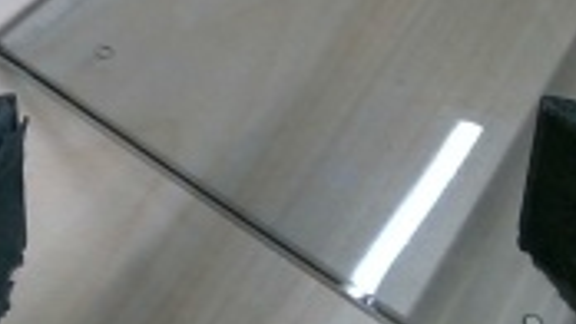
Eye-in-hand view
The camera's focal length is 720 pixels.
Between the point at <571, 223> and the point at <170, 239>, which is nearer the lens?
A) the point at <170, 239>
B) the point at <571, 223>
B) the point at <571, 223>

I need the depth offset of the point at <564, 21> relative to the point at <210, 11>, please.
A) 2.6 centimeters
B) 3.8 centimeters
B) 3.8 centimeters

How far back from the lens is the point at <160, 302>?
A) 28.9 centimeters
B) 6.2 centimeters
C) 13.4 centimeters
C) 13.4 centimeters

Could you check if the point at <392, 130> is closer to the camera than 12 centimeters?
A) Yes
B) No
B) No

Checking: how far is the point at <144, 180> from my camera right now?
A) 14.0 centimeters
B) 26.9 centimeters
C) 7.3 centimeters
A) 14.0 centimeters

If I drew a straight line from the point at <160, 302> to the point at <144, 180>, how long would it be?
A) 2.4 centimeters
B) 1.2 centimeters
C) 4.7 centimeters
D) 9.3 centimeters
A) 2.4 centimeters

